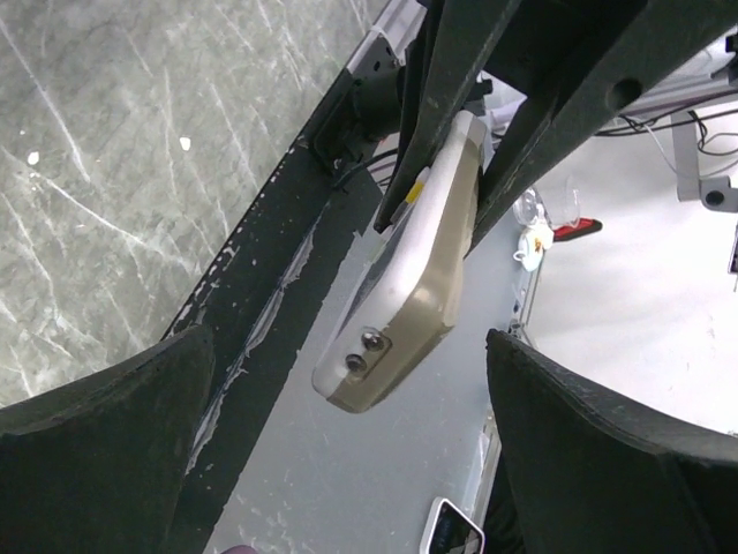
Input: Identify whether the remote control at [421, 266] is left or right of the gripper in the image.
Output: Right
